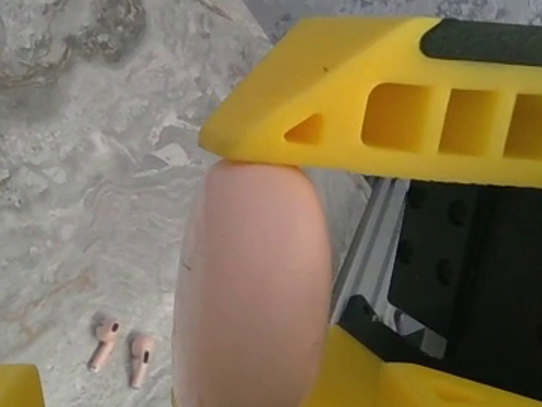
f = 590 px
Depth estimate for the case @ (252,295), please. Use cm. 8.5cm
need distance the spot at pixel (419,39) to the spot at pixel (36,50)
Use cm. 35.6cm
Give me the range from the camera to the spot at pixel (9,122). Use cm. 35.4cm
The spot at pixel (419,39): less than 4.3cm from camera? no
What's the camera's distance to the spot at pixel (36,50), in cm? 38.6cm
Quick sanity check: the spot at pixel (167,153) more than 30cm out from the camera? yes
